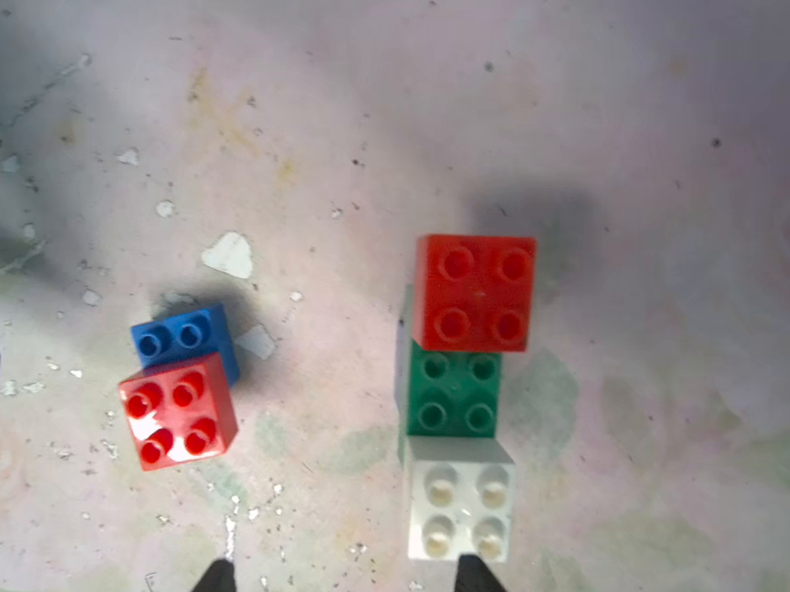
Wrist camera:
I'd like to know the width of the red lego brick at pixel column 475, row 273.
That'd be about 1.3 inches.
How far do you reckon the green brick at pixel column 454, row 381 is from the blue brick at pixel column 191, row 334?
Approximately 3.9 inches.
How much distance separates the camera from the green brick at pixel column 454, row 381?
5.9 inches.
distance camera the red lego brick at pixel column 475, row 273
The depth is 5.0 inches.
